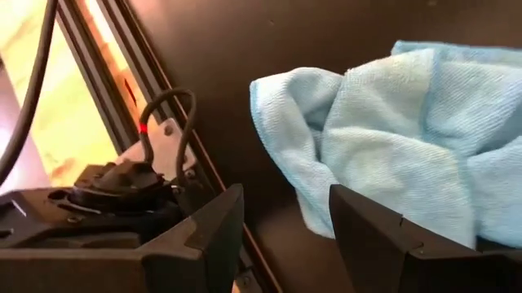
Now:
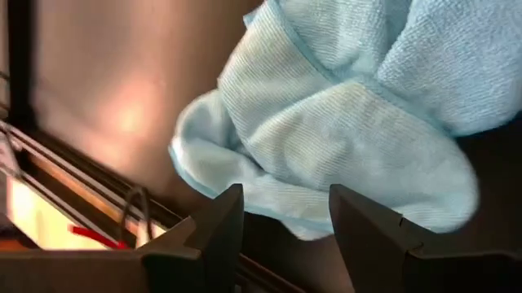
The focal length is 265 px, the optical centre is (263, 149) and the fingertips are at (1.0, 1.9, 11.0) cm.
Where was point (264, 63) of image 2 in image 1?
[395, 88]
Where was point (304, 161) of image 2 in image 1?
[362, 176]
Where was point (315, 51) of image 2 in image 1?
[430, 109]
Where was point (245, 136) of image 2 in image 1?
[331, 125]
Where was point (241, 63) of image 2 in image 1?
[379, 74]
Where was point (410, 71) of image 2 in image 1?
[492, 175]
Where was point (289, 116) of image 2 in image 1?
[379, 138]
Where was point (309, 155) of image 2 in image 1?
[370, 175]
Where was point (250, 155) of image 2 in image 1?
[320, 140]
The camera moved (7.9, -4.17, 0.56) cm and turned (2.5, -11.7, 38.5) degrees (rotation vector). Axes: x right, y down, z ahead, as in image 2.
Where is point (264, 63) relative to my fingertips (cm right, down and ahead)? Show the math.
In image 1: (395, 88)
Lens distortion: small
Corrected for the turn = (395, 88) rotated by (-2.5, 11.7, -38.5) degrees = (390, 0)
Parallax in x = 390 - 264 = 126 px
Pixels from centre = 390 - 263 = 127 px
Depth = (focal length × move right - pixels from centre × move ahead) / parallax = (265 × 7.9 - 127 × 0.56) / 126 = (2093.5 - 71.12) / 126 = 2022.38 / 126 = 16.1 cm
Right of the camera = (x - centre x) × depth / focal length = (264 - 263) × 16.1 / 265 = 0.1 cm
Down from the camera = (y - centre y) × depth / focal length = (63 - 149) × 16.1 / 265 = -5.2 cm
Offset = (right, down, depth) - fingertips = (0.1, -5.2, 16.1) - (1.0, 1.9, 11.0) = (-0.9, -7.1, 5.1) cm
Would the fingertips close on that exact spot? no
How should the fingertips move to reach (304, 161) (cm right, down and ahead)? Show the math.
In image 1: (362, 176)
Lens distortion: small
Corrected for the turn = (362, 176) rotated by (-2.5, 11.7, -38.5) degrees = (424, 97)
Parallax in x = 424 - 304 = 120 px
Pixels from centre = 424 - 263 = 161 px
Depth = (focal length × move right - pixels from centre × move ahead) / parallax = (265 × 7.9 - 161 × 0.56) / 120 = (2093.5 - 90.16) / 120 = 2003.34 / 120 = 16.7 cm
Right of the camera = (x - centre x) × depth / focal length = (304 - 263) × 16.7 / 265 = 2.6 cm
Down from the camera = (y - centre y) × depth / focal length = (161 - 149) × 16.7 / 265 = 0.8 cm
Offset = (right, down, depth) - fingertips = (2.6, 0.8, 16.7) - (1.0, 1.9, 11.0) = (1.6, -1.1, 5.7) cm
Would the fingertips close on that exact spot? no
